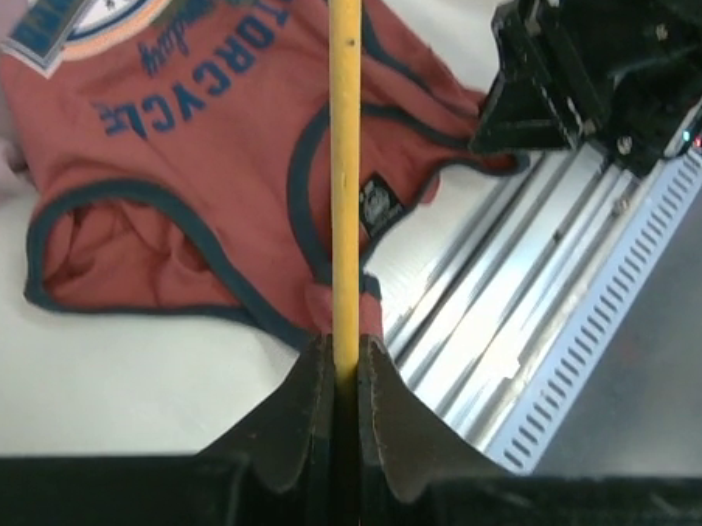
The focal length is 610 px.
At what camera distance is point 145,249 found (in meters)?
0.413

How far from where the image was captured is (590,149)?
54.2 cm

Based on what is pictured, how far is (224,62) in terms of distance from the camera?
17.22 inches

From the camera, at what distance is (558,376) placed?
48.5 cm

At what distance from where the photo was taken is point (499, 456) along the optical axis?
46.1 centimetres

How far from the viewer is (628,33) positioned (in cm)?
33.6

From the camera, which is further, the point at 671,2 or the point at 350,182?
the point at 671,2

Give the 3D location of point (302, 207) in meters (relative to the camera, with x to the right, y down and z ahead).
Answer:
(-0.037, -0.042, 0.452)

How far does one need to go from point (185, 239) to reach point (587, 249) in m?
0.331

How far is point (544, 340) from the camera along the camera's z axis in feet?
1.609

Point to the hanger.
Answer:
[345,126]

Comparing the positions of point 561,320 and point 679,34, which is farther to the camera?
point 561,320

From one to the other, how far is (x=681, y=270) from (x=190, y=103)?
434mm

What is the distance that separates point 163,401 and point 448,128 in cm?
29.1

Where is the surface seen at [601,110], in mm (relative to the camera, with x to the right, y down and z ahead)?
(151, -92, 367)

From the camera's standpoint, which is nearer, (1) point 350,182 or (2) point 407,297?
(1) point 350,182

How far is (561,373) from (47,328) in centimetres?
38.6

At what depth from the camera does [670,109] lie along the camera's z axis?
1.794ft
